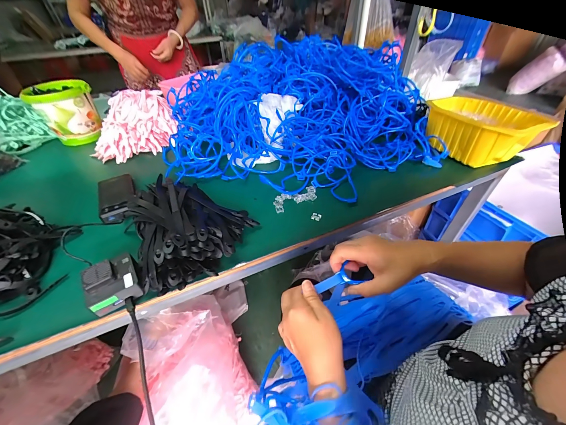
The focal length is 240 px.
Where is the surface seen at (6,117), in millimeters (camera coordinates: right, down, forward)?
(-917, -314, 791)

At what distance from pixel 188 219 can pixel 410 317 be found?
1.510 feet

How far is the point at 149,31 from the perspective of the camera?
44.94 inches

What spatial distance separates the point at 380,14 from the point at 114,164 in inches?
42.85

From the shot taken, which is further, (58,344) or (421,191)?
(421,191)

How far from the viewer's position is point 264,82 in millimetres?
748

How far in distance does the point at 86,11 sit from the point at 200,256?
1.409 meters

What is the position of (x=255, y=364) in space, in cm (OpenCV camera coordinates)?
(-11.4, 61.7, 97.2)

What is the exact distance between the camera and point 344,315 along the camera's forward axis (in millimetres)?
466

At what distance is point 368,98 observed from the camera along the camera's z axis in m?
0.655

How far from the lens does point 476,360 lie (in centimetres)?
22.3

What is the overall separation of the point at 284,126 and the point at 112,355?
1.126m

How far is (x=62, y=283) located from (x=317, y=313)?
43.1cm

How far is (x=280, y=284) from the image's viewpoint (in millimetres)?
1162

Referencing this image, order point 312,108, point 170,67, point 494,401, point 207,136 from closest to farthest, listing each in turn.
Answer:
point 494,401 → point 207,136 → point 312,108 → point 170,67

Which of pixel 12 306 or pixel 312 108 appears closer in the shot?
pixel 12 306

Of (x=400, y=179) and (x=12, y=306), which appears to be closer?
(x=12, y=306)

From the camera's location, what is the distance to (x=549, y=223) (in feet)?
2.844

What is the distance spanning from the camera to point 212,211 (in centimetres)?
46.9

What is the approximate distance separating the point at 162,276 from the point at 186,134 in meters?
0.485

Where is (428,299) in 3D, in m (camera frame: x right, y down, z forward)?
(0.297, 0.177, 0.485)

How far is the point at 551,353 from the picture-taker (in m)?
0.179

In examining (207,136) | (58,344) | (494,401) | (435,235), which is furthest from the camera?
(435,235)
